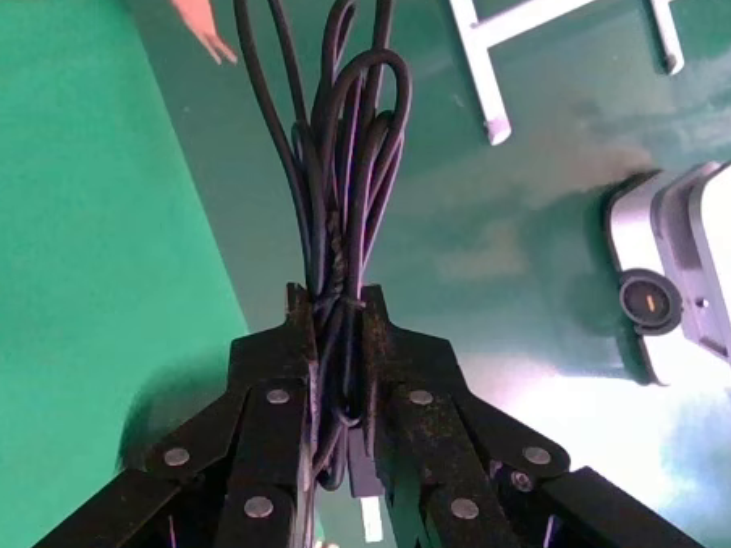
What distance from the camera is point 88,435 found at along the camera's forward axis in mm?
372

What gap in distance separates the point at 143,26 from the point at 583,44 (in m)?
0.45

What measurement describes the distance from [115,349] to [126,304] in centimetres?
2.7

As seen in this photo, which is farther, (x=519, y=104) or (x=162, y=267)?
(x=519, y=104)

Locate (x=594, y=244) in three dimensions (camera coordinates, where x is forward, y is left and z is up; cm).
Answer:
(68.5, -21.0, 2.6)

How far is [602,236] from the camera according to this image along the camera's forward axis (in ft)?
2.28

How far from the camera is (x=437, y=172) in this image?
1.850 ft

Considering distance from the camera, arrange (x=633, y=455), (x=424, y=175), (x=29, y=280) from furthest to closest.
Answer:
(x=633, y=455), (x=424, y=175), (x=29, y=280)

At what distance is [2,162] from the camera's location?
35.8cm

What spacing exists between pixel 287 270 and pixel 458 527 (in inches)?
15.14

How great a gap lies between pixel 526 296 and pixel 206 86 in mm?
327

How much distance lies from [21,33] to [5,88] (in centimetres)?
3.3

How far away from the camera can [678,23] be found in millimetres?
814

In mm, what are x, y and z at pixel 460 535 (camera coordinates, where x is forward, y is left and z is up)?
(86, -11, -32)

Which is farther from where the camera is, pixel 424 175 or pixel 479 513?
pixel 424 175

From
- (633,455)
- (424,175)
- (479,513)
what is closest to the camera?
(479,513)

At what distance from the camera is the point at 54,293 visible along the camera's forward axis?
0.37 metres

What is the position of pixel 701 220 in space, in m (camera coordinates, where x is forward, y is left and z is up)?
(0.591, -0.263, 0.042)

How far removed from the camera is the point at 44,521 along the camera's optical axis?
35.4 centimetres

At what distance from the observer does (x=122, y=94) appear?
0.40 m

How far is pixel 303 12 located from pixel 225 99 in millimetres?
95

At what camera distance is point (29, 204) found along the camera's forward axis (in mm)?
366
